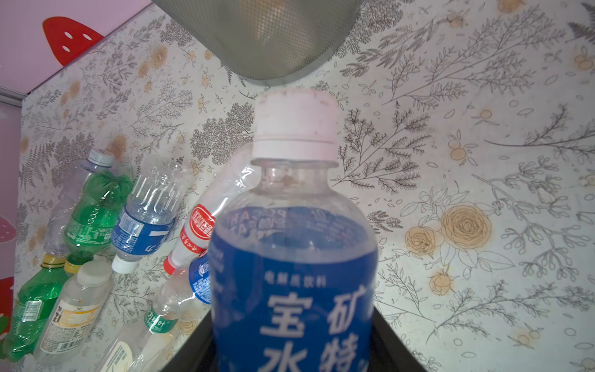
(1) Between the white cap located at (294,114) and the blue-labelled bottle located at (292,328), how far is it?
Solution: I get 5.3 cm.
(2) Across, is the white cap located at (294,114) bigger than 1.3 cm? Answer yes or no.
Solution: Yes
(3) In this picture, how far from the camera is the blue-labelled bottle located at (292,328)?
Solution: 4.9 cm from the camera.
